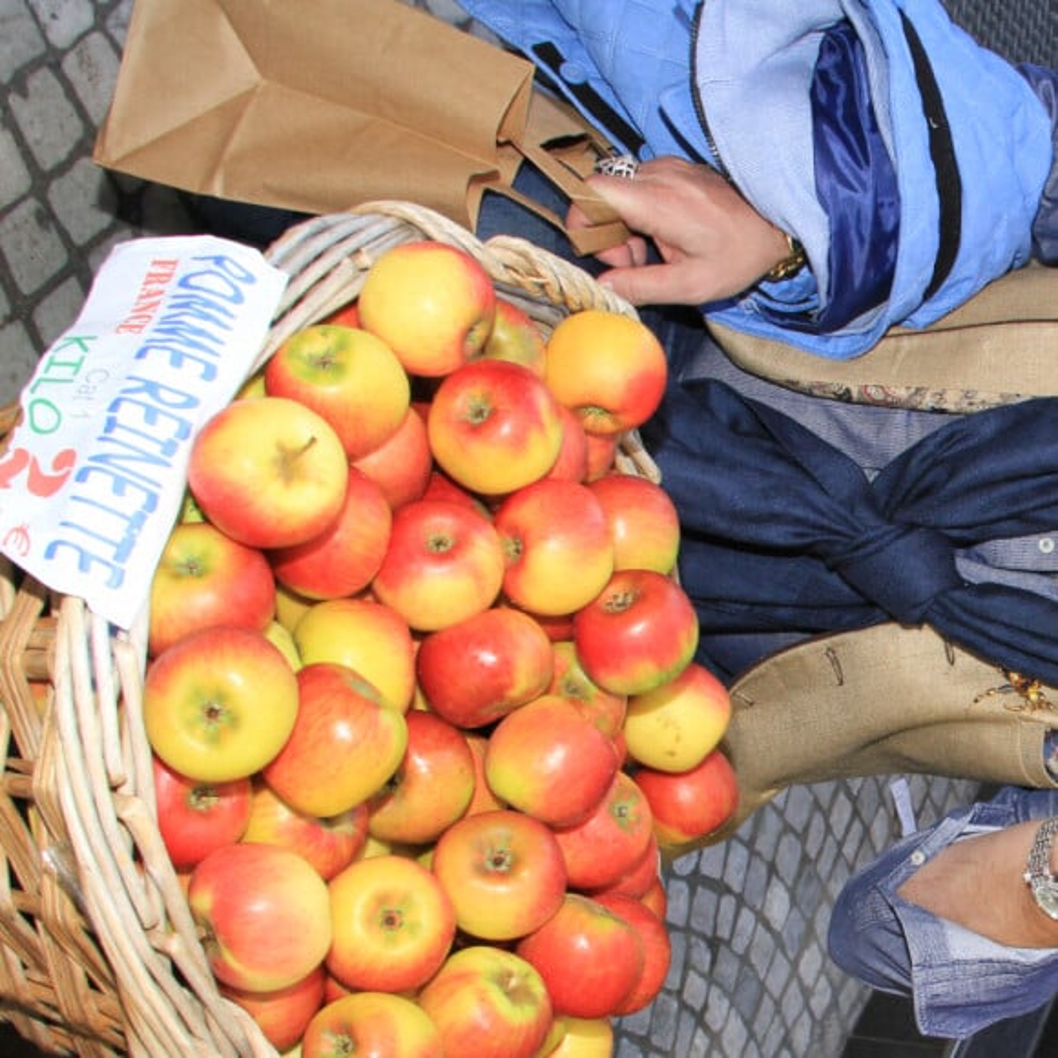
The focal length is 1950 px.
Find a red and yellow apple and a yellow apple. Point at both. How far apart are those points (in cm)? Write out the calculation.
Red and yellow apple: pixel (269, 471), depth: about 90.0 cm
Yellow apple: pixel (429, 305), depth: about 96.8 cm
Gap across the image: about 11.0 cm
Depth gap = 96.8 - 90.0 = 6.8 cm
Total distance = sqrt(gap across the image^2 + depth gap^2) = sqrt(11.0^2 + 6.8^2) = 12.9 cm
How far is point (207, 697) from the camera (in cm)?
87.5
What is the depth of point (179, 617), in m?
0.914
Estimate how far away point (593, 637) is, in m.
1.015
